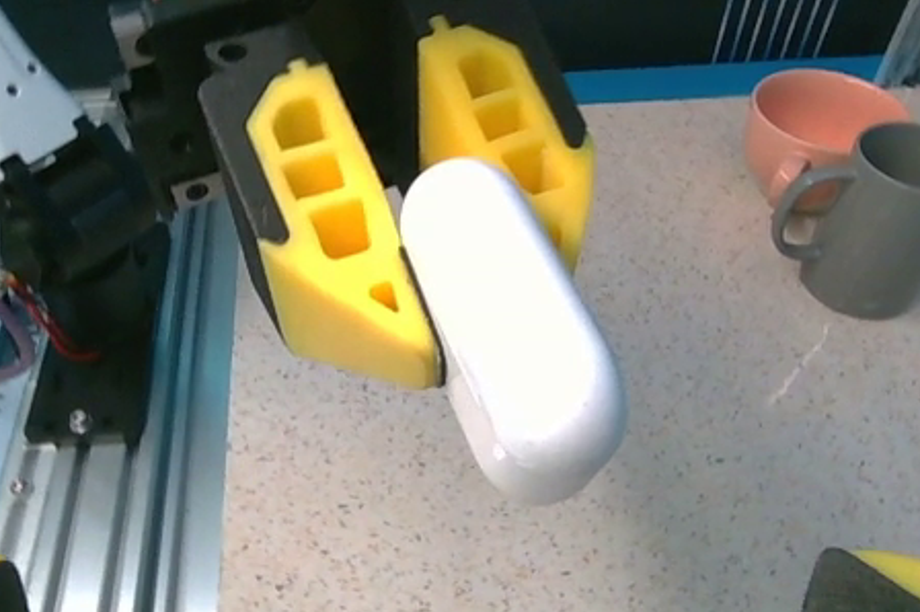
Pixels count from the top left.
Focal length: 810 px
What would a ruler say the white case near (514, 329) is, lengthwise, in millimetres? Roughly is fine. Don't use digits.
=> Fifty-nine millimetres
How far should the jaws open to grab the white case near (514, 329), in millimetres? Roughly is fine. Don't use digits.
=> Twenty-four millimetres
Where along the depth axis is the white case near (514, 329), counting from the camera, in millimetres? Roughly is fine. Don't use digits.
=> One hundred twenty-seven millimetres
